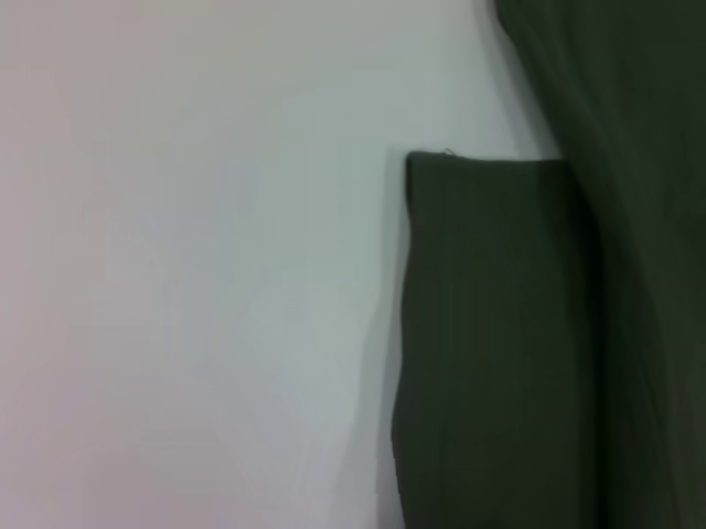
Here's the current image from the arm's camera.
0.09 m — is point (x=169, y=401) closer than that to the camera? no
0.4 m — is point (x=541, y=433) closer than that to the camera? yes
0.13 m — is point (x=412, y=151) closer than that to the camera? no
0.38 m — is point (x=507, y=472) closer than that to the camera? yes
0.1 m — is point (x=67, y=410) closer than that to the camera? no
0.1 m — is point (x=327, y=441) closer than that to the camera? no
